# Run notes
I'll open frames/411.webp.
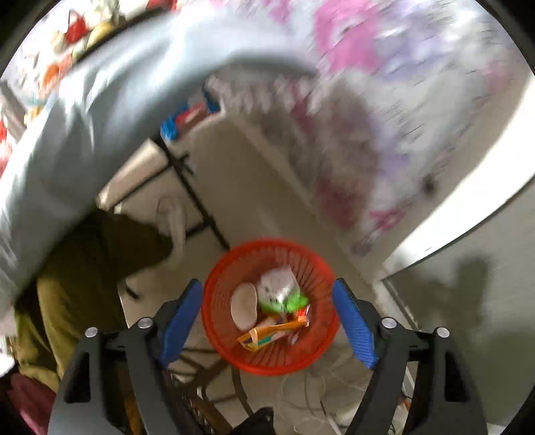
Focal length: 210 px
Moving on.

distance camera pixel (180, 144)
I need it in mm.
1107 millimeters
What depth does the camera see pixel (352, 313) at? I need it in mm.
83 millimeters
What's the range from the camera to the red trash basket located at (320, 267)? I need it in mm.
299 millimeters
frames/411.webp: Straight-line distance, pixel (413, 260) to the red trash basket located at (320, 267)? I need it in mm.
239 millimeters
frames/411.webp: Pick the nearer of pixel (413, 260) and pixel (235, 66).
Pixel (235, 66)
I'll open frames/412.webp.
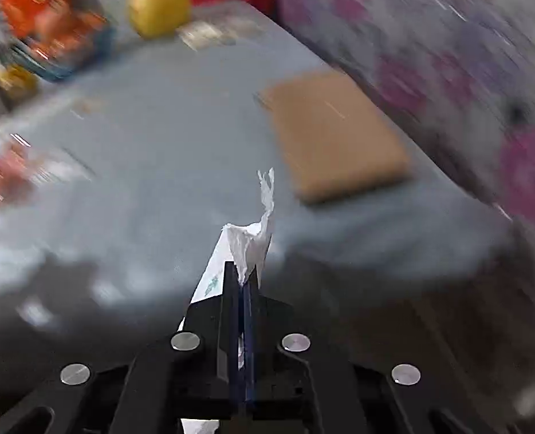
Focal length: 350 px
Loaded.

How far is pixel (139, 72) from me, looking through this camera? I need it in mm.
508 millimeters
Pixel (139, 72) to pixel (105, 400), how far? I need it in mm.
548 millimeters
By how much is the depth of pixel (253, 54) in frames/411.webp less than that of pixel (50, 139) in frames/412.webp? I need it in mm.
326 millimeters
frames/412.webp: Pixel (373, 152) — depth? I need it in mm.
233 millimeters
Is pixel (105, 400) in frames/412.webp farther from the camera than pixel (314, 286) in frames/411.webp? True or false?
False
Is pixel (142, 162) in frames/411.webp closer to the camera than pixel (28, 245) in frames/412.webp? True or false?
False
